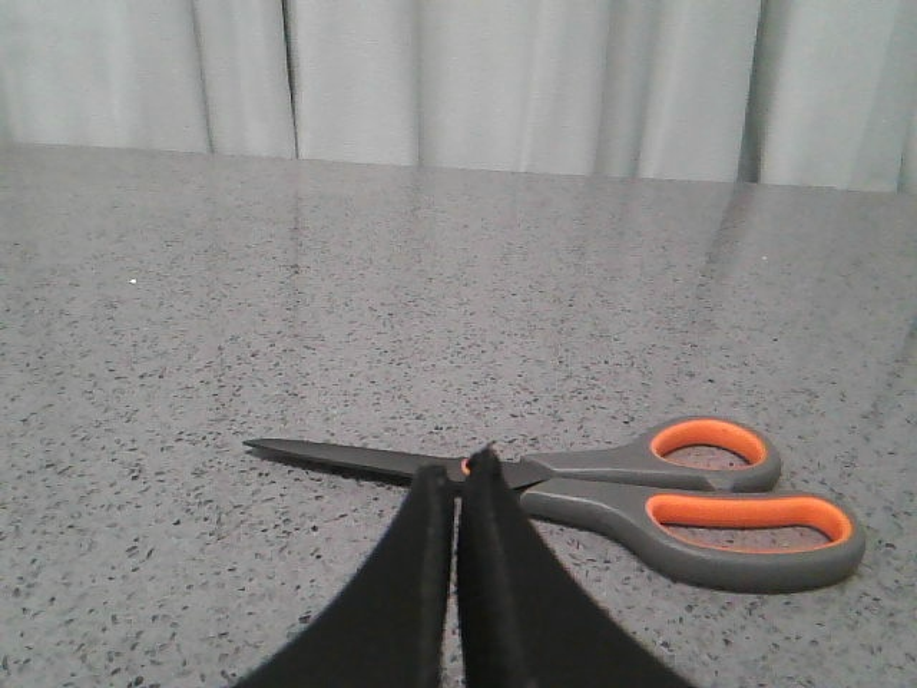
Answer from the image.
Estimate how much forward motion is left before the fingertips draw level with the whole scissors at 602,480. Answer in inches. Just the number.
4.2
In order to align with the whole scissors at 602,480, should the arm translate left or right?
right
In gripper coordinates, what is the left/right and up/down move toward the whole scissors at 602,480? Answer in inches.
right: 2.0 / down: 2.5
